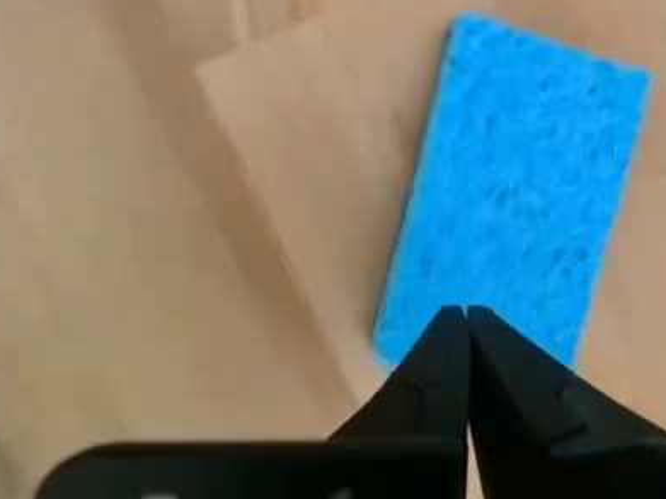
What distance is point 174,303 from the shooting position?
17.0 cm

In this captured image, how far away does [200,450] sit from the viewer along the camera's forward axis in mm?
37

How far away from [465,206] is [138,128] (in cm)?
9.5

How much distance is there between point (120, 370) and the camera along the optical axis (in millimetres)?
172

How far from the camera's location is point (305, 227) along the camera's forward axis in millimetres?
170

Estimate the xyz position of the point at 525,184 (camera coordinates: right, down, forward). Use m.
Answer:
(0.057, -0.019, 0.157)

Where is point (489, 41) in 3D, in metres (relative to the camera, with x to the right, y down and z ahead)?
(0.046, -0.061, 0.155)

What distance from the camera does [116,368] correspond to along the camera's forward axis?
0.563 ft

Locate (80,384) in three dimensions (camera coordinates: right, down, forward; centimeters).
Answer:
(-7.1, 3.9, 17.1)

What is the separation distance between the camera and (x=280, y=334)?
0.570 ft

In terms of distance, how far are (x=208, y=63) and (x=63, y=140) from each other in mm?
44

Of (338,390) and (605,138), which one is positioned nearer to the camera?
(605,138)

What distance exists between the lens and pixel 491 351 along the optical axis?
8.1 centimetres

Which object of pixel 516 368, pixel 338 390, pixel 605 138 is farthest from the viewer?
pixel 338 390

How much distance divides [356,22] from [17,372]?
0.139m

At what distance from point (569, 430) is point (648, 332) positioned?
6.01 inches

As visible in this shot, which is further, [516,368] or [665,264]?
[665,264]

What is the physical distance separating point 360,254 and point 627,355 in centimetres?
10.4

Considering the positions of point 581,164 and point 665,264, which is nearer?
point 581,164

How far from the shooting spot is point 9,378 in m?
0.169

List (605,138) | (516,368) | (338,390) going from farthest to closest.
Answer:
(338,390), (605,138), (516,368)

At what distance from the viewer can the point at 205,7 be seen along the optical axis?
160 mm

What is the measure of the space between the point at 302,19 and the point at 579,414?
0.138 m
